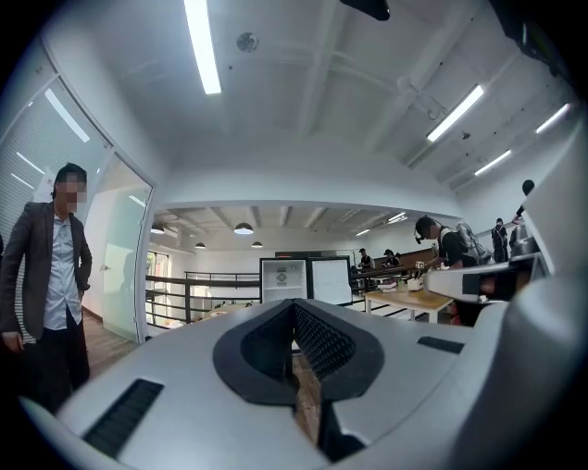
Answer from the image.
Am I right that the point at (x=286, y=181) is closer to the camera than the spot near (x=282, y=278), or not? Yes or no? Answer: no
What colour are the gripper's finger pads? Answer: Black.
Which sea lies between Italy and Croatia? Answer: The Adriatic Sea lies between Italy and Croatia.
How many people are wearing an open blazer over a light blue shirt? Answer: There is one person dressed that way.
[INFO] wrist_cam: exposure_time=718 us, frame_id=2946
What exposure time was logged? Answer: 718 us.
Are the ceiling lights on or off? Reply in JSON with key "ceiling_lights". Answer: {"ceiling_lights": "on"}
